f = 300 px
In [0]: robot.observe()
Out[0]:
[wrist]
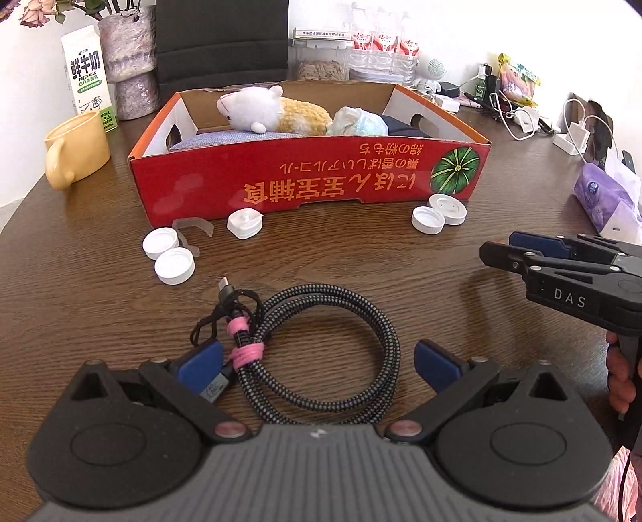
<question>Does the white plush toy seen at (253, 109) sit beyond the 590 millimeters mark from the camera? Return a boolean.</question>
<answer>False</answer>
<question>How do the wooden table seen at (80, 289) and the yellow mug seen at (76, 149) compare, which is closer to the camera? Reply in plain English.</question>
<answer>The closer one is the wooden table.</answer>
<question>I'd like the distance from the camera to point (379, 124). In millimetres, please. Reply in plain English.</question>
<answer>It's about 250 millimeters away.</answer>
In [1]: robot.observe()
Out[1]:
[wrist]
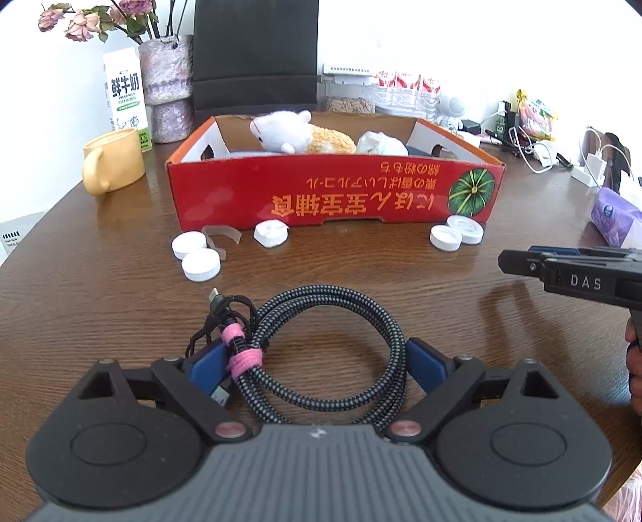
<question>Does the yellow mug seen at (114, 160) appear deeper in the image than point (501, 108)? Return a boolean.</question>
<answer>False</answer>
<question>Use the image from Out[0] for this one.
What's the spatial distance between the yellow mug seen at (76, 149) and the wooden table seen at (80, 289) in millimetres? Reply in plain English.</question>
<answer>About 233 millimeters.</answer>
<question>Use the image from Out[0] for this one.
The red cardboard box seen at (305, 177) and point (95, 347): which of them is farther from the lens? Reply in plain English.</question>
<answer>It's the red cardboard box seen at (305, 177).</answer>
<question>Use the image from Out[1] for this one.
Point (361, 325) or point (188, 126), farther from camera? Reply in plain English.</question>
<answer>The farther one is point (188, 126).</answer>
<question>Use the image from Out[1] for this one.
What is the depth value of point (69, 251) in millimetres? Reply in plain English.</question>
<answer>I'd estimate 239 millimeters.</answer>
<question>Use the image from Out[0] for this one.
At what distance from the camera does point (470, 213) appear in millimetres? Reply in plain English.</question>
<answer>It's 281 millimeters away.</answer>
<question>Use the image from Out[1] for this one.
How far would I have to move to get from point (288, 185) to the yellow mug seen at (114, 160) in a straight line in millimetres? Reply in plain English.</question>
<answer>Estimated: 293 millimeters.</answer>
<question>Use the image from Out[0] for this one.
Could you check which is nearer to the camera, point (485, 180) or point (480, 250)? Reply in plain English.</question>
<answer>I'd say point (480, 250).</answer>
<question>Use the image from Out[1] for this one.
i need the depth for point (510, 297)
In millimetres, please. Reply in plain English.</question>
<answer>Approximately 208 millimeters.</answer>
